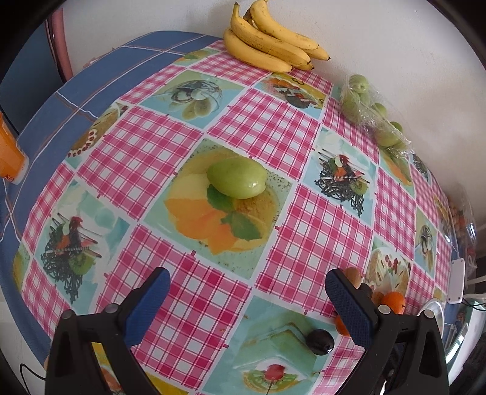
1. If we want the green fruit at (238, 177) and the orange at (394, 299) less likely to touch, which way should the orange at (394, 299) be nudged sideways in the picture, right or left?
right
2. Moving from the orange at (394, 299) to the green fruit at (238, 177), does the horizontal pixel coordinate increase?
no
